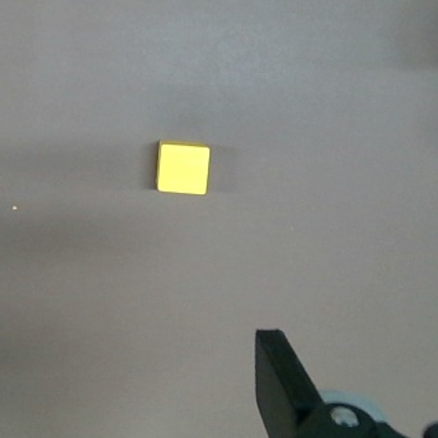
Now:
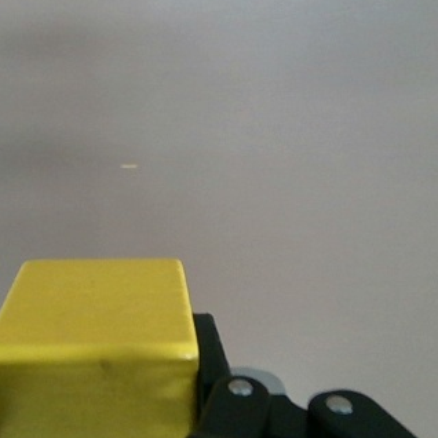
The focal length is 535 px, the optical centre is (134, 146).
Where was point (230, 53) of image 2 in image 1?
[102, 113]
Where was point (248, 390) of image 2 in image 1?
on the gripper
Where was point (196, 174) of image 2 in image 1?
[73, 217]
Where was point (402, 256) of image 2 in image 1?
[256, 300]
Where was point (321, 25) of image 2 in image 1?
[176, 94]
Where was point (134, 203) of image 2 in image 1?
[18, 242]
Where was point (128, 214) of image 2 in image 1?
[13, 252]
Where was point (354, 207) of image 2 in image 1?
[211, 252]
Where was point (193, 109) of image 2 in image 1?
[71, 160]
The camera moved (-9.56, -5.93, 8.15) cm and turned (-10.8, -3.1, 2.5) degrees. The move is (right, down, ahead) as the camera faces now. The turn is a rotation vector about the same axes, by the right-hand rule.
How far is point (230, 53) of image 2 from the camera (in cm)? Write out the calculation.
Same point in image 1: (102, 113)
Lens distortion: small
Corrected for the turn = (102, 113) rotated by (10.8, 3.1, -2.5) degrees = (127, 10)
Parallax in x = 127 - 230 = -103 px
Pixels from centre = 127 - 134 = -7 px
Depth = (focal length * move right - pixels from centre * move ahead) / parallax = (535 * (-9.56) - (-7) * 8.15) / (-103) = (-5114.6 - (-57.05)) / (-103) = -5057.55 / (-103) = 49.1 cm
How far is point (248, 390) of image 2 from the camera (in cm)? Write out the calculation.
Same point in image 1: it moves with the camera, so can't triangulate
Depth ≈ 11.3 cm
